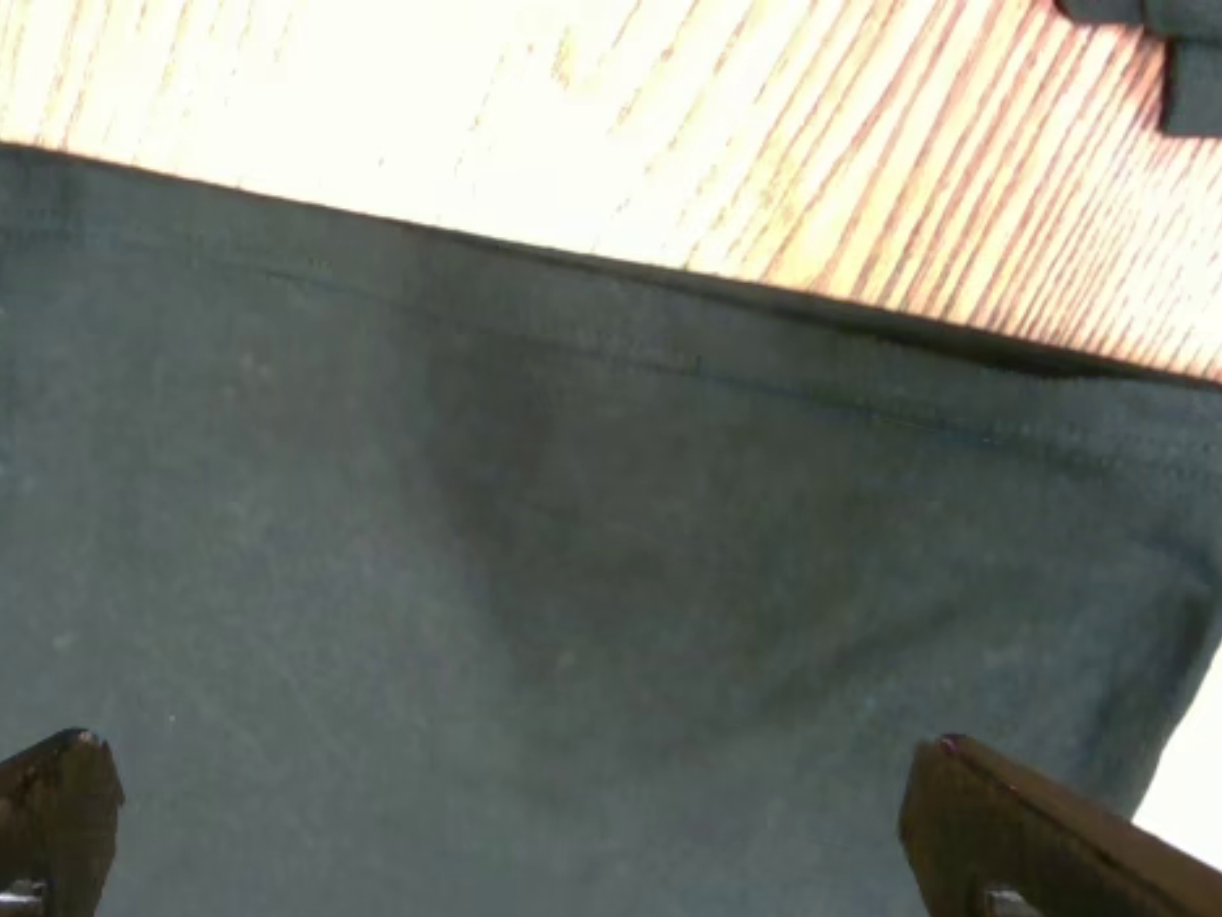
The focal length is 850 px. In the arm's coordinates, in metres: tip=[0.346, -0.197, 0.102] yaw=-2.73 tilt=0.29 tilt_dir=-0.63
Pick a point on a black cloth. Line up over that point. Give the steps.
Black cloth: pixel (513, 552)
Going straight down, the gripper lands at: (581, 533)
Offset right in the image ≈ -0.017 m
Offset up in the image ≈ -0.006 m
Image right, in the arm's axes = (cos(yaw), sin(yaw)) = (cos(-2.73), sin(-2.73)) = (-0.916, -0.400)
Image up, in the arm's axes = (-sin(yaw), cos(yaw)) = (0.400, -0.916)
Move = offset right × image right + offset up × image up = -0.017 × (-0.916, -0.400) + (-0.006) × (0.400, -0.916) = (0.013, 0.012) m
New position = tip + move = (0.346, -0.197) + (0.013, 0.012) = (0.359, -0.185) m
Length of the move = √(0.013² + 0.012²) = 0.018 m
Lined up to begin with (within 0.02 m)? 0.018 < 0.02, so yes
